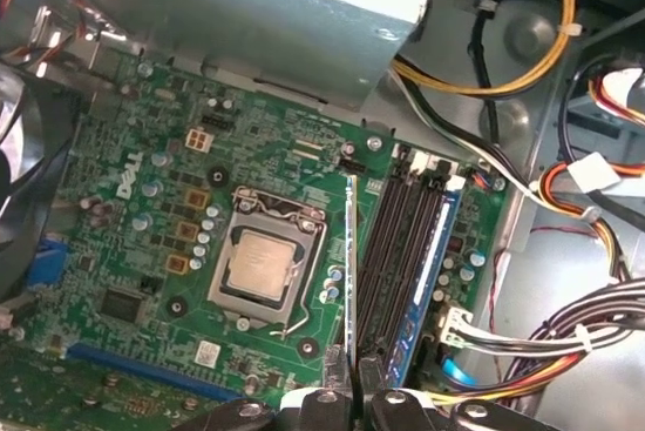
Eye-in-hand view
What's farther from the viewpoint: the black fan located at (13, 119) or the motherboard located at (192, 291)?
The motherboard lies farther out.
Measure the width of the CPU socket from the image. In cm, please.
5.1 cm or so.
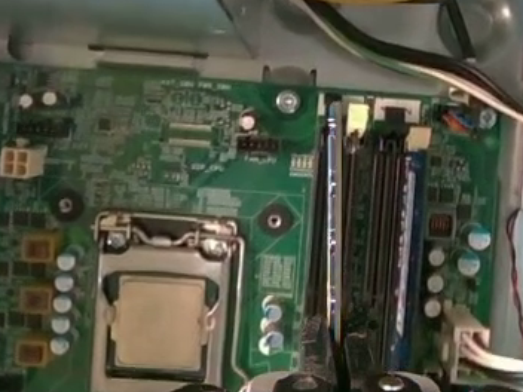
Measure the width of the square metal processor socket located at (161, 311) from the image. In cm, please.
3.2 cm or so.
